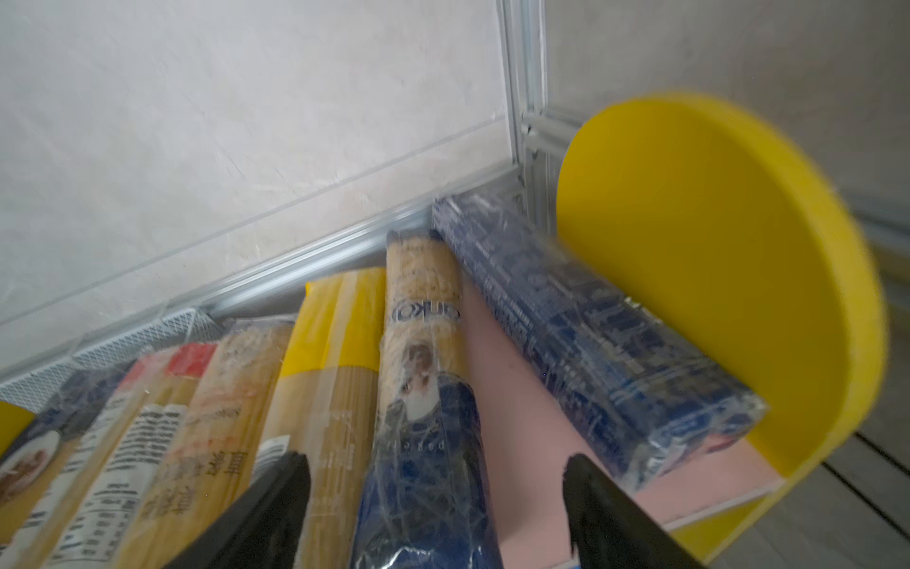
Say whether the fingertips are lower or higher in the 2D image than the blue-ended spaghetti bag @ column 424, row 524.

higher

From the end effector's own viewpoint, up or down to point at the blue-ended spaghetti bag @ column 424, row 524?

down

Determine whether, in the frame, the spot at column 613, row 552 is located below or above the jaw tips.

below

